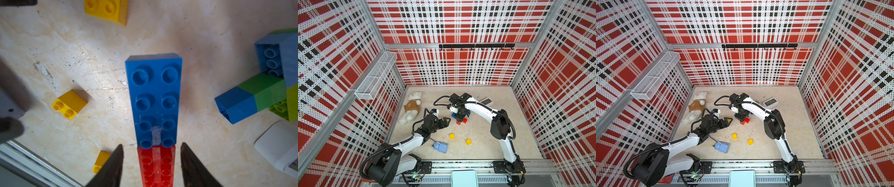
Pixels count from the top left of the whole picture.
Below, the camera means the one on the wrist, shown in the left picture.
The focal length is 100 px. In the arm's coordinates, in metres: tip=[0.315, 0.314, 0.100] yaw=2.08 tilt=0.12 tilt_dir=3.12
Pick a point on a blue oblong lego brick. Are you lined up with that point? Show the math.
Blue oblong lego brick: pixel (154, 97)
Spot straight below the gripper: (150, 151)
Error right in the picture: about 0.000 m
Error up in the picture: about 0.056 m
Picture right, in the arm's axes = (cos(yaw), sin(yaw)) = (cos(2.08), sin(2.08)) = (-0.487, 0.873)
Picture up, in the arm's axes = (-sin(yaw), cos(yaw)) = (-0.873, -0.487)
Move = error right * picture right + error up * picture up = 0.000 * (-0.487, 0.873) + 0.056 * (-0.873, -0.487) = (-0.049, -0.027) m
New position = tip + move = (0.315, 0.314) + (-0.049, -0.027) = (0.266, 0.287) m
Length of the move = sqrt((-0.049)^2 + (-0.027)^2) = 0.056 m
Lined up (within 0.02 m)? 0.056 >= 0.02, so no
